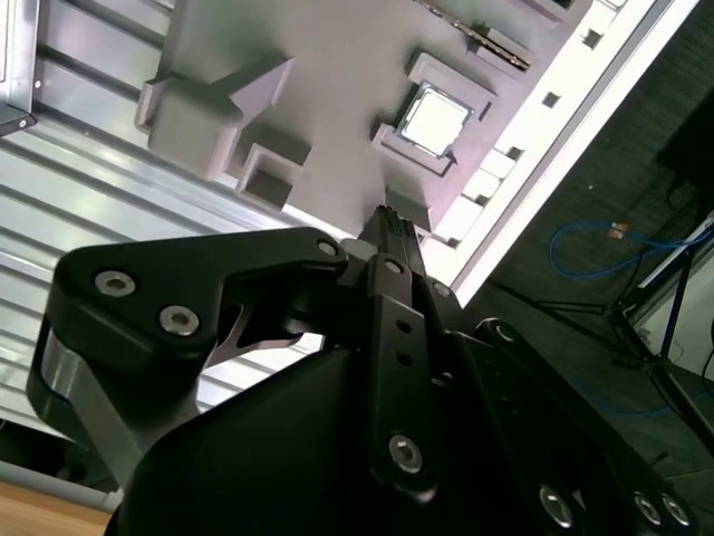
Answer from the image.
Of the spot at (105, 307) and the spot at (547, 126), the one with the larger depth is the spot at (547, 126).
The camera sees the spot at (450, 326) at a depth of 11.2 cm.
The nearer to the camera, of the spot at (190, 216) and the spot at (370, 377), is the spot at (370, 377).
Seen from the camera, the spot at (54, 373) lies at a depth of 7.8 cm.
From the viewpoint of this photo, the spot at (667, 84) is 104.4 cm away.
